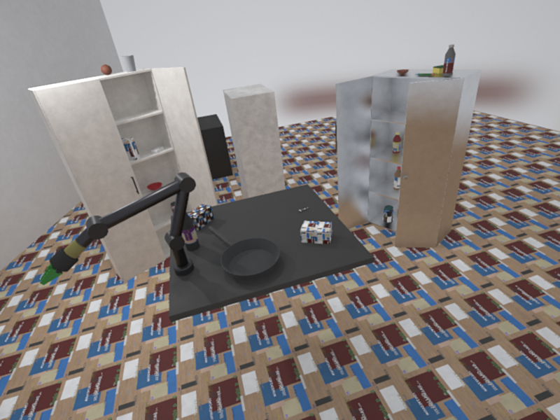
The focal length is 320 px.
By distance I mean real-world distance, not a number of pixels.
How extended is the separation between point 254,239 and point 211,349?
0.945 meters

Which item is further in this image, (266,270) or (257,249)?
(257,249)

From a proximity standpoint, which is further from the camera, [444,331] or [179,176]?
[444,331]

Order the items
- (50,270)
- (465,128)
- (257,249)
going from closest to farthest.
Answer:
1. (50,270)
2. (257,249)
3. (465,128)

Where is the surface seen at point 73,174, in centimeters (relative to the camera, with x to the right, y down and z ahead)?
(-135.6, -23.3, 210.3)

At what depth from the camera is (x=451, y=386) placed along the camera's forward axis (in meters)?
1.593

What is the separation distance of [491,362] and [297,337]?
1035 millimetres

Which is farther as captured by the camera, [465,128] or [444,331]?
[465,128]

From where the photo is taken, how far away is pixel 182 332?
6.789 ft

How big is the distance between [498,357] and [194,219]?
1736mm

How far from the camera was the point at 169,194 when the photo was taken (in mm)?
1143

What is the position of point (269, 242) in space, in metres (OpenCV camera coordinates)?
(-0.043, 0.138, 1.360)

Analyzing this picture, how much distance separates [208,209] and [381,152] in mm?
1671

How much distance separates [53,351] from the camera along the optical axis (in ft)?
6.736

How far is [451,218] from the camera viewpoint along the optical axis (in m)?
2.585

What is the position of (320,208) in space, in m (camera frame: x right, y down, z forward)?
(0.209, -0.005, 1.629)

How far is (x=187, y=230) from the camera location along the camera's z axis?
4.530 feet

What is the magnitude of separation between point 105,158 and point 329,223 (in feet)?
5.501

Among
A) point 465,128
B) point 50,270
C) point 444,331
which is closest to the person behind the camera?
point 50,270

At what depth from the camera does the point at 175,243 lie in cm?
121.6

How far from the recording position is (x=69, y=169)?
82.74 inches

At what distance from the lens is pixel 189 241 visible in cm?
140.7

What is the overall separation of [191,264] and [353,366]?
42.47 inches
